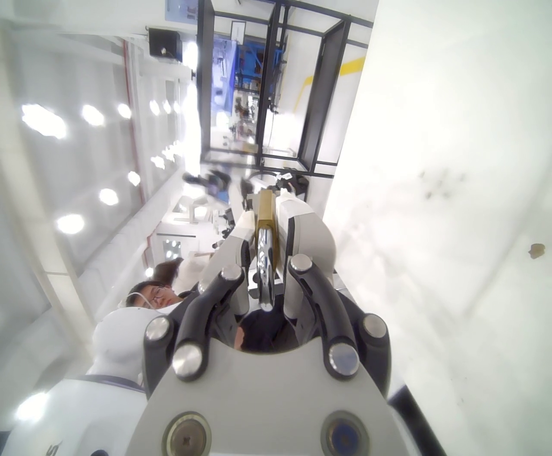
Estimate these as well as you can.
How big is the depth gap between the spot at [110, 171] and the spot at [296, 129] in m?
1.1 metres
How far away does the spot at [156, 126] sit from the point where this was shot in m?
5.0 metres
Work out which of the spot at [488, 307] and the spot at [218, 296] is closer to the camera.
the spot at [218, 296]
